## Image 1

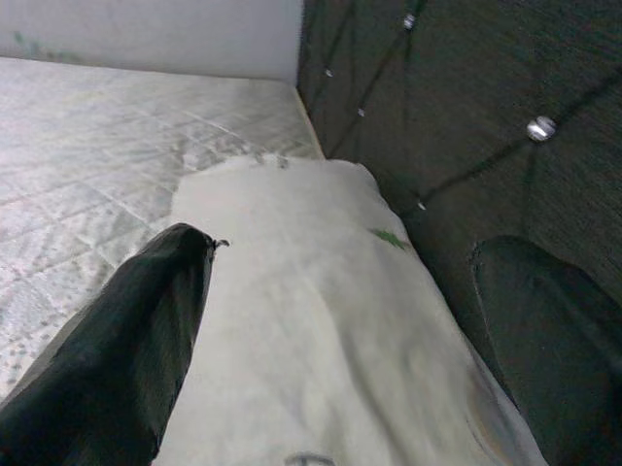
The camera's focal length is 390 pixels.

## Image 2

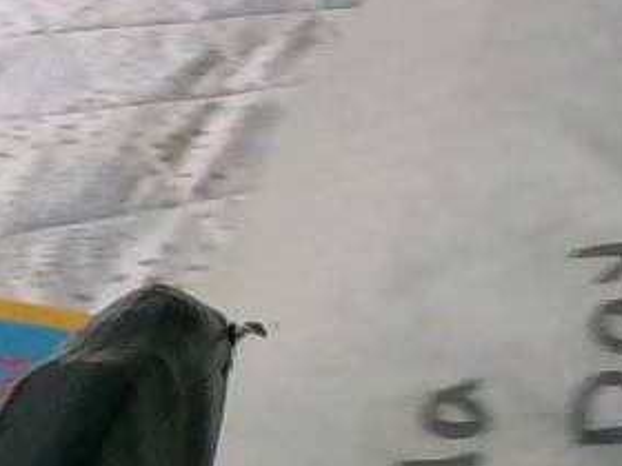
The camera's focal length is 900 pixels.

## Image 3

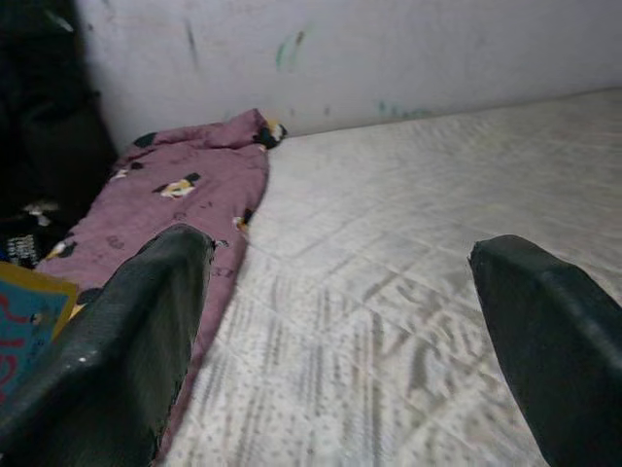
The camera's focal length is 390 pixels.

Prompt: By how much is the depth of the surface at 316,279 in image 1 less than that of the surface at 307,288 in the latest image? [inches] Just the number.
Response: 12.3

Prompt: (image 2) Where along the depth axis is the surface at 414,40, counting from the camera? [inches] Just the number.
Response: 13.8

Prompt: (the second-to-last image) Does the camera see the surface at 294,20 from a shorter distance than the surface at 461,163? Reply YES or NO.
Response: NO

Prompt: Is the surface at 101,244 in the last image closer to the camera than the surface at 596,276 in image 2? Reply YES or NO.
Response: NO

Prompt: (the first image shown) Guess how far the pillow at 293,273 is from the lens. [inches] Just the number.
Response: 15.5

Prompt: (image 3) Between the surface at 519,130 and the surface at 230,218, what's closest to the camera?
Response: surface at 230,218

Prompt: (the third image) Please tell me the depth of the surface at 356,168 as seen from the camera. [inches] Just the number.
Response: 42.4

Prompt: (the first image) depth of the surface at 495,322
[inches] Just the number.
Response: 3.7

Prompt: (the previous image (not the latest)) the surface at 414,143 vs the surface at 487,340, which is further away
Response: surface at 414,143

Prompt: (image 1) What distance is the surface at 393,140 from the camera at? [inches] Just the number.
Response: 22.6

